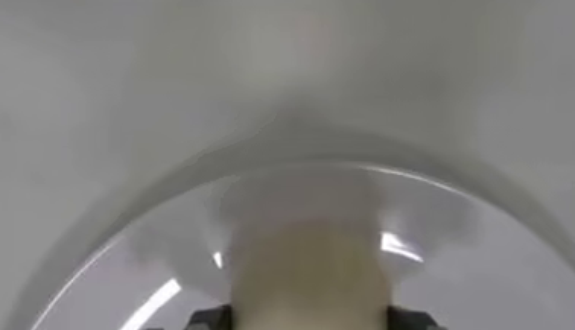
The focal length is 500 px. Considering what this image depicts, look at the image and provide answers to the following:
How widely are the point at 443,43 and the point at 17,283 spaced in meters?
0.25

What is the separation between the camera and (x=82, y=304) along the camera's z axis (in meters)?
0.22

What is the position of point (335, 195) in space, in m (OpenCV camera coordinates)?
(0.023, 0.015, 0.238)

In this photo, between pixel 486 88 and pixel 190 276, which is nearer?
pixel 190 276

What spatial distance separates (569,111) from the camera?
0.27 metres

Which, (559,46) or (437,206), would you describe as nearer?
(437,206)

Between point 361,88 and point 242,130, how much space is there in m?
0.07

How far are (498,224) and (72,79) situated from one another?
8.79 inches

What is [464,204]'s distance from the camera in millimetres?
240

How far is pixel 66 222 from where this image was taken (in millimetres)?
243

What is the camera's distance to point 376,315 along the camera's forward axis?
24.5 centimetres

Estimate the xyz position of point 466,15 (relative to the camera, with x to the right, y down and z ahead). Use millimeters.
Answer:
(96, -80, 273)

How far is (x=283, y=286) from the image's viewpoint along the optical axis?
0.777 ft

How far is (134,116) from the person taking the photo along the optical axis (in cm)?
25.2

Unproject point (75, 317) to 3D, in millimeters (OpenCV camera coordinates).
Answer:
(-97, 69, 221)

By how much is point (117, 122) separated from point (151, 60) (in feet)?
0.12

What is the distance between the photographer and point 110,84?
254mm

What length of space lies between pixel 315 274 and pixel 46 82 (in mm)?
165

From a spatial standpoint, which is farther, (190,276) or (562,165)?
(562,165)

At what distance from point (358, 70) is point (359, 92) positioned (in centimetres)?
1.1

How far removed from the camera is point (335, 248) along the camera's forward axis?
23.8 centimetres
